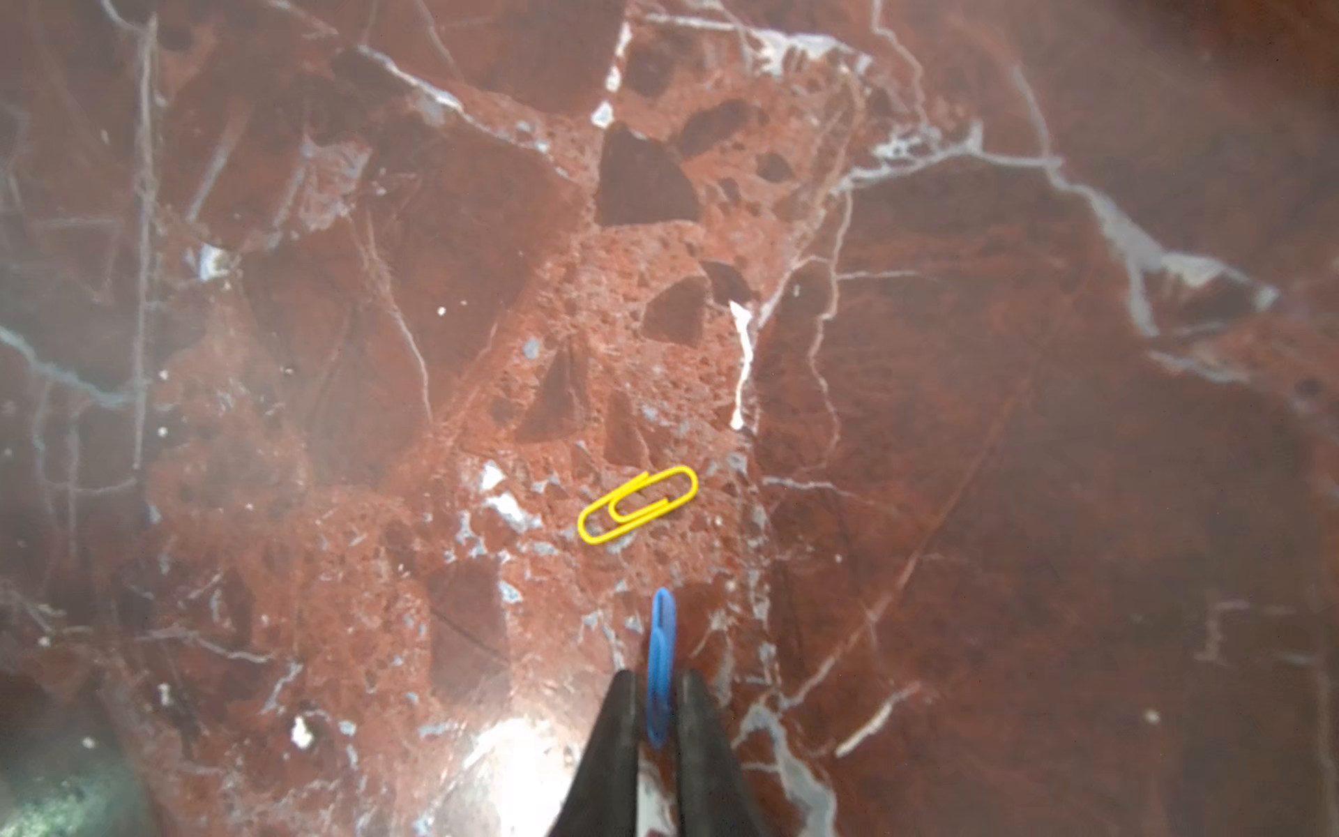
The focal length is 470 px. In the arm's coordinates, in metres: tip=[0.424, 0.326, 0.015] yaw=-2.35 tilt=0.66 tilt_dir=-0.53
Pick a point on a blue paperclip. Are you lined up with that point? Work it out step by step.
Blue paperclip: at (662, 645)
Spot straight below the gripper: (660, 685)
Offset right in the image: about 0.001 m
Offset up in the image: about 0.008 m
Image right, in the arm's axes = (cos(yaw), sin(yaw)) = (cos(-2.35), sin(-2.35)) = (-0.703, -0.711)
Image up, in the arm's axes = (-sin(yaw), cos(yaw)) = (0.711, -0.703)
Move = offset right * image right + offset up * image up = 0.001 * (-0.703, -0.711) + 0.008 * (0.711, -0.703) = (0.005, -0.006) m
Target = tip + move = (0.424, 0.326) + (0.005, -0.006) = (0.429, 0.320) m
Length of the move = sqrt(0.005^2 + (-0.006)^2) = 0.008 m
Lined up (within 0.02 m)? 0.008 < 0.02, so yes
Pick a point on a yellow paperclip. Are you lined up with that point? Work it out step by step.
Yellow paperclip: at (637, 505)
Spot straight below the gripper: (660, 685)
Offset right in the image: about -0.005 m
Offset up in the image: about 0.035 m
Image right, in the arm's axes = (cos(yaw), sin(yaw)) = (cos(-2.35), sin(-2.35)) = (-0.703, -0.711)
Image up, in the arm's axes = (-sin(yaw), cos(yaw)) = (0.711, -0.703)
Move = offset right * image right + offset up * image up = -0.005 * (-0.703, -0.711) + 0.035 * (0.711, -0.703) = (0.028, -0.021) m
Target = tip + move = (0.424, 0.326) + (0.028, -0.021) = (0.452, 0.305) m
Length of the move = sqrt(0.028^2 + (-0.021)^2) = 0.035 m
Lined up (within 0.02 m)? 0.035 >= 0.02, so no
